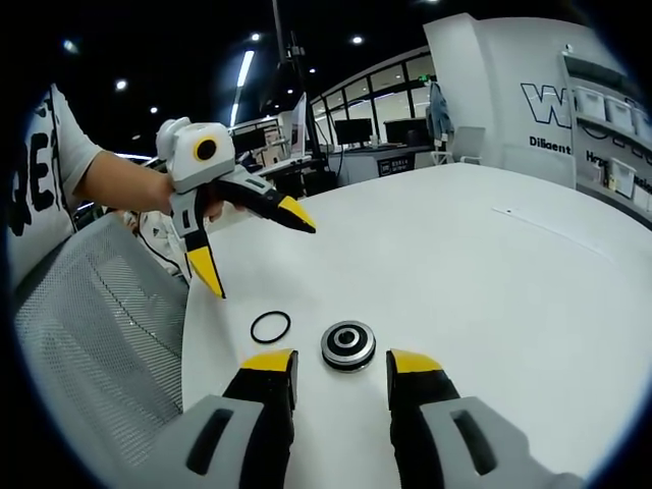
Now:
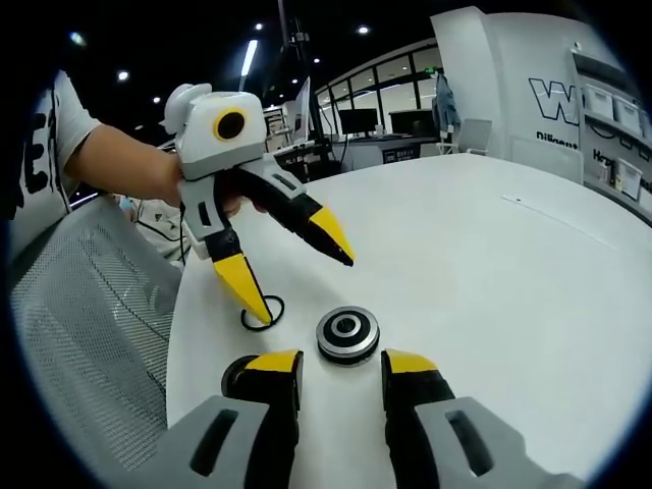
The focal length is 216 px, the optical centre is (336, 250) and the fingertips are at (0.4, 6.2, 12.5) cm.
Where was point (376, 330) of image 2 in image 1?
[372, 341]
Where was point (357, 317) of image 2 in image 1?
[355, 330]
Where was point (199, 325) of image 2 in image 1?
[210, 340]
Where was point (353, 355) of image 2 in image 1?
[353, 363]
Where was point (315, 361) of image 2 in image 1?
[319, 368]
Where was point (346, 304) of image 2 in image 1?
[346, 317]
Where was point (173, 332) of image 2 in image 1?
[185, 349]
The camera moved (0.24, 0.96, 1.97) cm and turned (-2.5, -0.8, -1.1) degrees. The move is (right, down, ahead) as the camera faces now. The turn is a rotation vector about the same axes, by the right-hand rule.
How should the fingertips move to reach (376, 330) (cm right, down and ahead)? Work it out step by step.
In image 1: (372, 341)
Lens distortion: small
Corrected for the turn = (372, 341) rotated by (2.5, 0.8, 1.1) degrees = (373, 331)
Disparity in x = 373 − 376 = -3 px, too small to triangulate
Estimated depth ≈ 13.2 cm
Right of the camera ≈ 2.6 cm
Down from the camera ≈ 5.2 cm
From the fingertips = (right, down, depth) − fingertips = (2.6, 5.2, 13.2) − (0.4, 6.2, 12.5) = (2.2, -1.0, 0.7) cm
Between the fingers? maybe
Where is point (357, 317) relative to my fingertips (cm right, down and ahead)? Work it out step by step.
In image 1: (355, 330)
Lens distortion: small
Corrected for the turn = (355, 330) rotated by (2.5, 0.8, 1.1) degrees = (356, 320)
Disparity in y = 320 − 317 = 3 px, too small to triangulate
Estimated depth ≈ 14.3 cm
Right of the camera ≈ 1.4 cm
Down from the camera ≈ 4.6 cm
From the fingertips = (right, down, depth) − fingertips = (1.4, 4.6, 14.3) − (0.4, 6.2, 12.5) = (1.0, -1.6, 1.8) cm
Between the fingers? no
